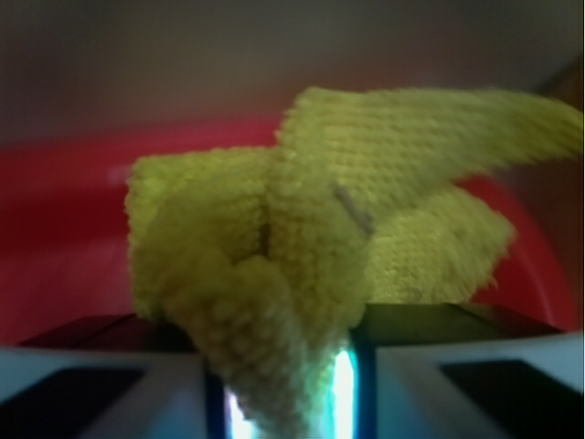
### What's the depth of the spot at column 52, row 263 in this frame (inches)? Reply in plain English.
From the viewpoint of this photo, the spot at column 52, row 263 is 2.6 inches away.

### Compute the depth of the spot at column 91, row 306 in camera coordinates. (Unit: inches) Reply in plain English.
The spot at column 91, row 306 lies at roughly 2.7 inches from the camera.

### If I'm looking through this camera, how far away is the spot at column 65, row 249 (inches)? Reply in plain English.
The spot at column 65, row 249 has a depth from the camera of 2.7 inches.

### How far away does the spot at column 42, row 247 sit from the point where this was shot (inches)? Reply in plain English.
The spot at column 42, row 247 has a depth from the camera of 2.6 inches.

### Compute the depth of the spot at column 30, row 215 in camera coordinates. (Unit: inches) Reply in plain English.
The distance from the camera to the spot at column 30, row 215 is 2.5 inches.

